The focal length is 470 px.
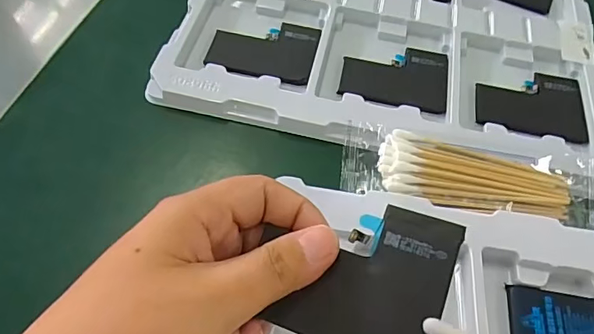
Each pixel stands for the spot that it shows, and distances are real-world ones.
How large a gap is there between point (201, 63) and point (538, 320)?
0.852ft

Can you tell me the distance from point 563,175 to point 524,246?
0.084 meters

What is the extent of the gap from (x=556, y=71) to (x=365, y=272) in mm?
271

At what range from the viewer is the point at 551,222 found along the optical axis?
0.819ft

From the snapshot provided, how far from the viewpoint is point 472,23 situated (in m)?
0.369

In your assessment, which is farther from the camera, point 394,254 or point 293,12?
point 293,12

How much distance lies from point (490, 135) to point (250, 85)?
0.165 metres

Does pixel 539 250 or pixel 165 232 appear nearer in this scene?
pixel 165 232

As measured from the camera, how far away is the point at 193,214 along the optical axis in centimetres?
17.3

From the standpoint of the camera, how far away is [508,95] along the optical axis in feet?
1.134

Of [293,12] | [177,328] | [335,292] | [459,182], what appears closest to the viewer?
[177,328]

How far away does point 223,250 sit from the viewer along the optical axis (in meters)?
0.184

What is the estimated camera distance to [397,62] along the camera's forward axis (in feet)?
1.153

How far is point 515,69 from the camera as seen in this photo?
359 mm

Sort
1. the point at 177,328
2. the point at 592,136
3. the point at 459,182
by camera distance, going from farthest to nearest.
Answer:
the point at 592,136, the point at 459,182, the point at 177,328

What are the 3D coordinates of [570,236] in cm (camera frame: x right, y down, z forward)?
(14.4, 3.7, 24.5)

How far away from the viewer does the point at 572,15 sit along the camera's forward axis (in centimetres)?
38.5

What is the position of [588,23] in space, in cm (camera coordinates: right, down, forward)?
(23.7, -11.6, 37.9)

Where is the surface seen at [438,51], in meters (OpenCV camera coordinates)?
(0.111, -0.090, 0.366)

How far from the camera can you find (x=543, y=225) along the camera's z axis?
0.815 ft

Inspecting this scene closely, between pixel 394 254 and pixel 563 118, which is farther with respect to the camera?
pixel 563 118

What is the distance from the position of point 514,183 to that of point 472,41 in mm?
132

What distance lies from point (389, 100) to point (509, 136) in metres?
0.083
